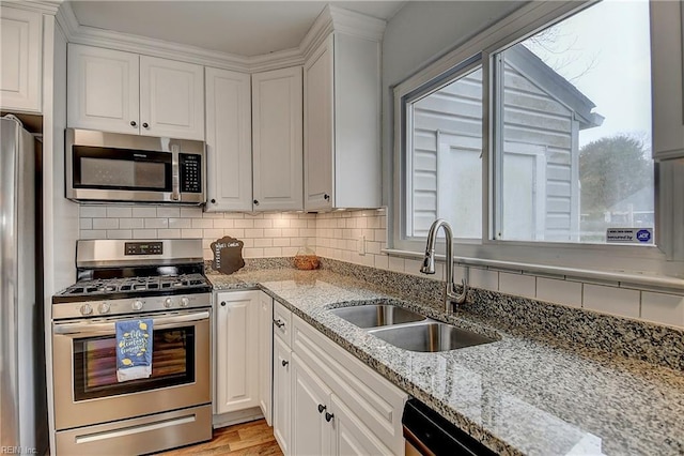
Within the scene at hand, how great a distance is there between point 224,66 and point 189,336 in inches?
72.8

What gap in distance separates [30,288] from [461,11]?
2440 mm

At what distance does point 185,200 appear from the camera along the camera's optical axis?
97.7 inches

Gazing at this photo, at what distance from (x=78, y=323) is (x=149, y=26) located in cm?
178

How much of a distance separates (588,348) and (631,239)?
1.14 feet

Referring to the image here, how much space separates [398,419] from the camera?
38.2 inches

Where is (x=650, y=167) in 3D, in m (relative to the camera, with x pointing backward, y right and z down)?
(-1.05, 0.88, -0.17)

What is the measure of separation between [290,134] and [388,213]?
3.22 ft

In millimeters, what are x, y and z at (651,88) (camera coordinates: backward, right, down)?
(-990, 832, -375)

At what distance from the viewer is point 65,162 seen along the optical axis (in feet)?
7.11

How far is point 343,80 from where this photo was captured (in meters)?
2.17

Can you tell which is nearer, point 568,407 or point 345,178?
point 568,407

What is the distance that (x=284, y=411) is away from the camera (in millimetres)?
1913

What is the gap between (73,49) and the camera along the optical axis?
2.25 metres

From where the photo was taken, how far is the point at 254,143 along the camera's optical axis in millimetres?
2697

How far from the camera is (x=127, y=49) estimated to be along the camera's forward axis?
2393 millimetres

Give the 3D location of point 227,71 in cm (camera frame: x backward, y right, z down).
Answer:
(-264, -82, -112)

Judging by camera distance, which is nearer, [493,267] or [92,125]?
[493,267]

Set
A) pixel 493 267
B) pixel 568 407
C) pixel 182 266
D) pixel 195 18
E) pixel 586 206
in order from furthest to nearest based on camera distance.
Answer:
pixel 182 266 → pixel 195 18 → pixel 493 267 → pixel 586 206 → pixel 568 407

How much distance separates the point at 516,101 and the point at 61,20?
7.96 ft

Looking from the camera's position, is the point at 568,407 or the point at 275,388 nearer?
the point at 568,407

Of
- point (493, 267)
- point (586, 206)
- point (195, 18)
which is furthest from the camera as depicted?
point (195, 18)

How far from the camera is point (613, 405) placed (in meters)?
0.77
